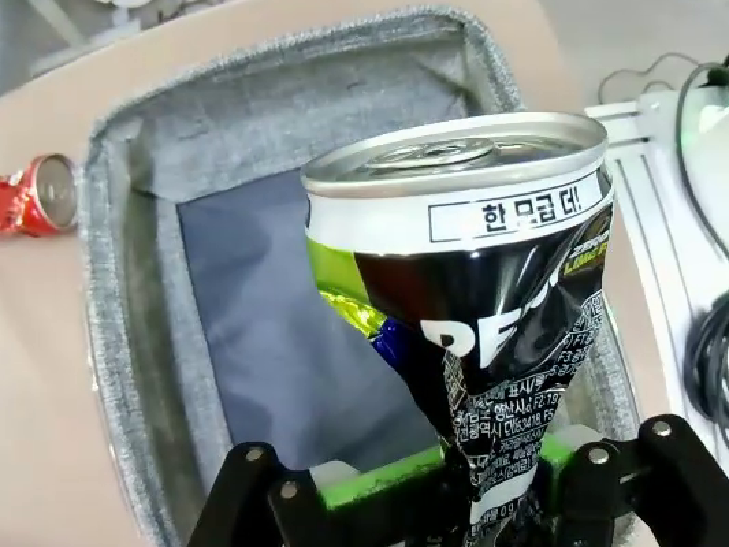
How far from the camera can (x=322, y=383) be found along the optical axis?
0.887 feet

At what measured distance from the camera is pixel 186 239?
0.285 meters

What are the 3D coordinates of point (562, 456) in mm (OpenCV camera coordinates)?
(45, 42, 101)

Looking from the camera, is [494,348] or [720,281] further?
[720,281]

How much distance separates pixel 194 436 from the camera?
0.856 ft

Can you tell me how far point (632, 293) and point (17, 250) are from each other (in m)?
0.428

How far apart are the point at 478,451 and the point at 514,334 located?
0.027 meters

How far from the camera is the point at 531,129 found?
0.298 feet

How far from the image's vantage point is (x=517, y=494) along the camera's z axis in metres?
0.099

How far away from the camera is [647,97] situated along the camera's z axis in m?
0.433

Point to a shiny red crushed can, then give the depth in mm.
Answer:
(7,201), 277 mm

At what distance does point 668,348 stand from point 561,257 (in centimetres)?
41.7

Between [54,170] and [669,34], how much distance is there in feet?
5.267

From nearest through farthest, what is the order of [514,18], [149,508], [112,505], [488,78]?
[149,508] → [488,78] → [112,505] → [514,18]

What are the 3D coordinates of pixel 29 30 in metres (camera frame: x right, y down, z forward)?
(-1.327, -0.947, 1.461)

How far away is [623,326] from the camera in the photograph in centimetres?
27.1

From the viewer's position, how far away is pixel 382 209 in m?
0.079
